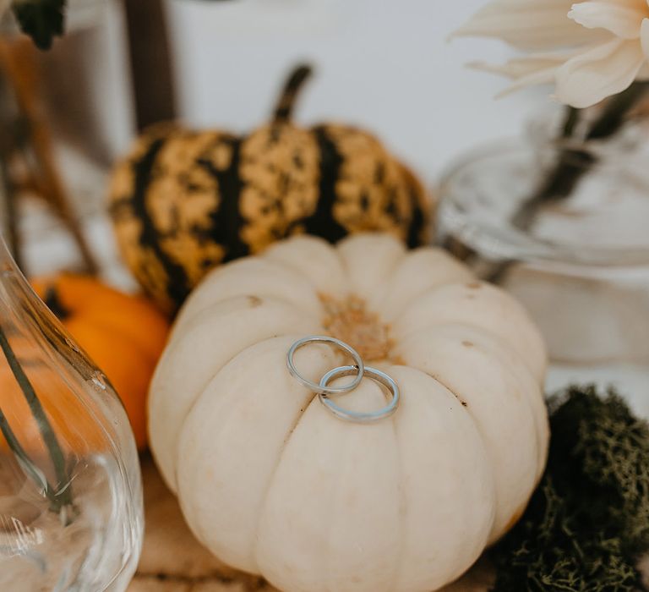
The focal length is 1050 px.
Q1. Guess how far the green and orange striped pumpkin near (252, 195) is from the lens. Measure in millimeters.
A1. approx. 350 millimeters

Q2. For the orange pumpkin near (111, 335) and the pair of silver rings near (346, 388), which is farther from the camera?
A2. the orange pumpkin

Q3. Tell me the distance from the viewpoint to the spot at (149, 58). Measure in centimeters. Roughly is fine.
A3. approx. 47 centimeters

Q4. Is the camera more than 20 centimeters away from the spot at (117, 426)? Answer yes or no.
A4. yes

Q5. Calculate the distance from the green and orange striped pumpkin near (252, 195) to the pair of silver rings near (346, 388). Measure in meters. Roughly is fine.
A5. approx. 0.11 meters

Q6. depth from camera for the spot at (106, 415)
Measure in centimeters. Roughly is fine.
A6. approx. 27 centimeters

